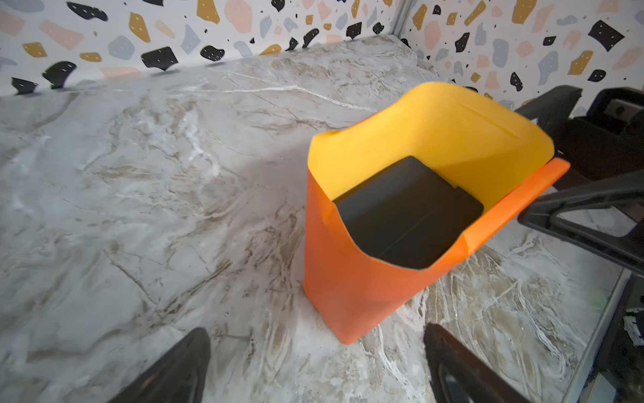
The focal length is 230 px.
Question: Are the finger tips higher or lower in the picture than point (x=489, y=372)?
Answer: higher

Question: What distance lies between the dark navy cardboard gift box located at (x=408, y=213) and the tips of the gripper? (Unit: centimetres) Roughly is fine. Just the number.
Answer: 12

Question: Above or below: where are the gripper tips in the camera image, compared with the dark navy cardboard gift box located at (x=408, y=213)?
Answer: below

